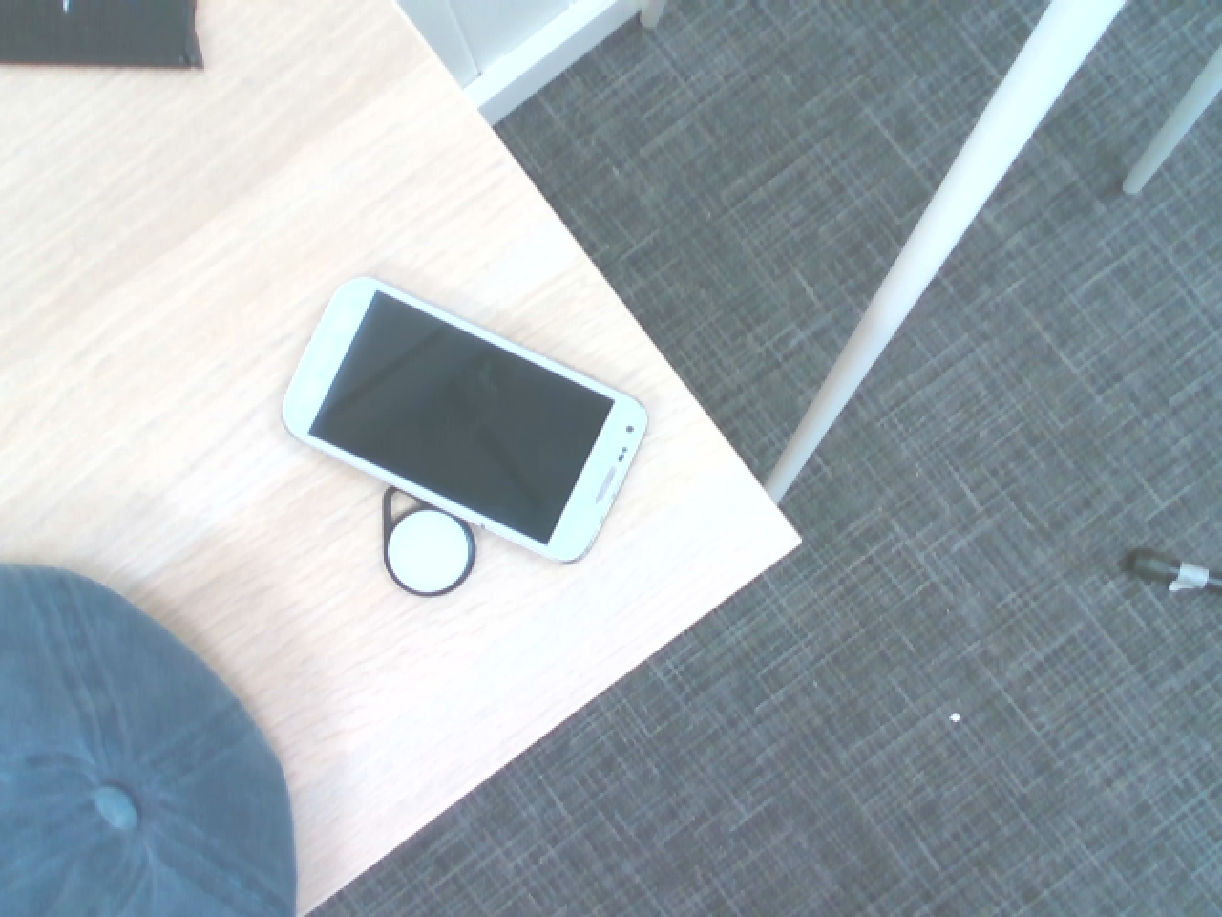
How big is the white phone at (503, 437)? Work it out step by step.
Actual span ≈ 13.1 cm
Edge pixels: (305, 347), (618, 490)
Span in the image = sqrt((618 - 305)^2 + (490 - 347)^2) = 344 px
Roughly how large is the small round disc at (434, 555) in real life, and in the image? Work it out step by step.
Actual span ≈ 3.5 cm
Edge pixels: (385, 532), (468, 571)
Span in the image = sqrt((468 - 385)^2 + (571 - 532)^2) = 92 px
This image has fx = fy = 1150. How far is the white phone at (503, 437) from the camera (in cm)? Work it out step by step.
Distance = focal length * actual span / span in the image = 1150 * 13.1 / 344 = 43.8 cm
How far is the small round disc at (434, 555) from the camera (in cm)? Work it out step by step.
Distance = focal length * actual span / span in the image = 1150 * 3.5 / 92 = 43.8 cm
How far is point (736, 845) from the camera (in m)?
1.238
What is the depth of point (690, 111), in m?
1.310
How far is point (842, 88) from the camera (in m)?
1.306
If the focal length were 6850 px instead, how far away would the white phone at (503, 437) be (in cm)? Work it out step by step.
Distance = focal length * actual span / span in the image = 6850 * 13.1 / 344 = 260.9 cm
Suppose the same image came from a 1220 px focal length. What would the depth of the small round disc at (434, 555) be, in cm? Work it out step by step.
Distance = focal length * actual span / span in the image = 1220 * 3.5 / 92 = 46.4 cm
